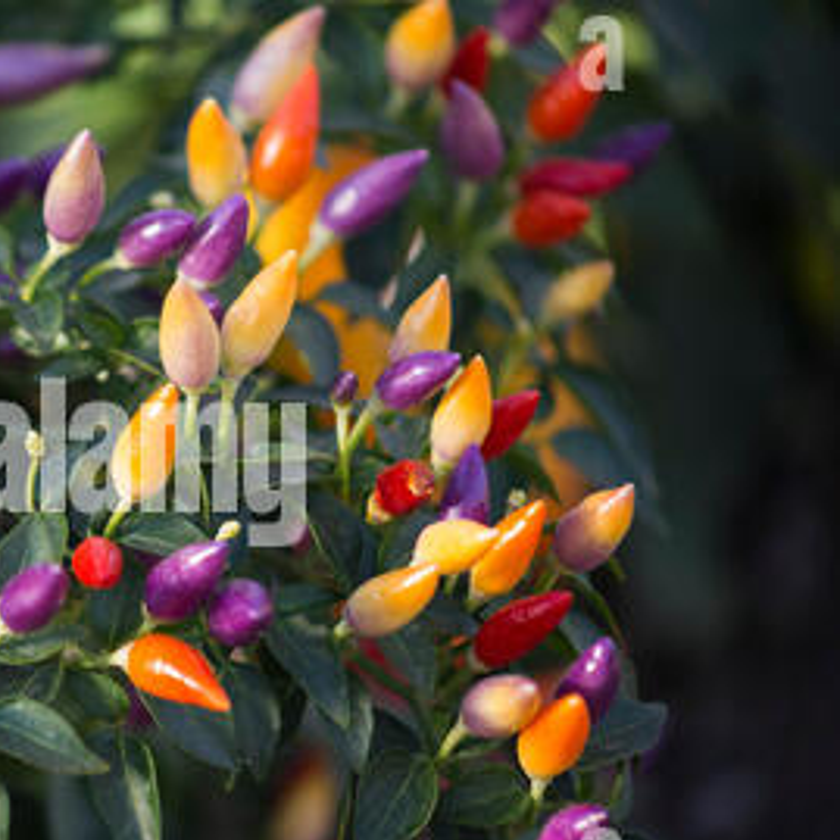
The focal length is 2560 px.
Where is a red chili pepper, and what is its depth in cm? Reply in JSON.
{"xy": [576, 176], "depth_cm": 62.6}
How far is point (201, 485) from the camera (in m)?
0.516
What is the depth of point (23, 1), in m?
0.803
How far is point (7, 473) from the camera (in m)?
0.527
